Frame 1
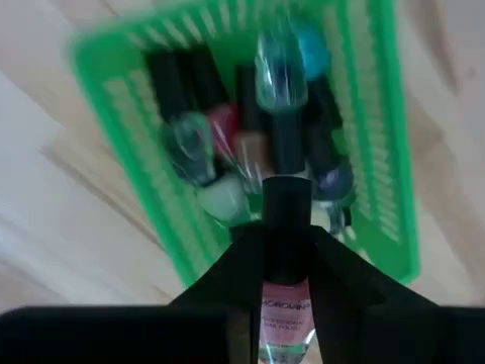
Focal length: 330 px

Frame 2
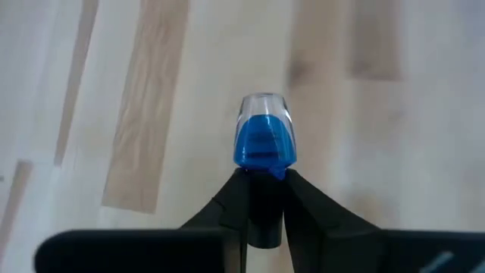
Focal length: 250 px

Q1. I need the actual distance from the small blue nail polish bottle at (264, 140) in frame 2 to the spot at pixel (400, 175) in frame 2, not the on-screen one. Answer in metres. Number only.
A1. 0.113

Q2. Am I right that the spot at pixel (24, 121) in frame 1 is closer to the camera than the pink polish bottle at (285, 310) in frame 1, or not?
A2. no

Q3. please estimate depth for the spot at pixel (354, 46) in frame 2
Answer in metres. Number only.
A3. 0.176

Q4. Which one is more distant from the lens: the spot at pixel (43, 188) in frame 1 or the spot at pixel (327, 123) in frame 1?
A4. spot at pixel (43, 188) in frame 1

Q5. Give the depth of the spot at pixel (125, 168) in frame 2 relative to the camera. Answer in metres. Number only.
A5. 0.190

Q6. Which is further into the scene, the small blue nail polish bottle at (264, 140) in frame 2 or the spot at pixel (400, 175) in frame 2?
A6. spot at pixel (400, 175) in frame 2

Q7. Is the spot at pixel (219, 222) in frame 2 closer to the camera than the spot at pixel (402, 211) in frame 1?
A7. yes

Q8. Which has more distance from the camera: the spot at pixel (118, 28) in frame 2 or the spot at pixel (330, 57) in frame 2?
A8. spot at pixel (118, 28) in frame 2

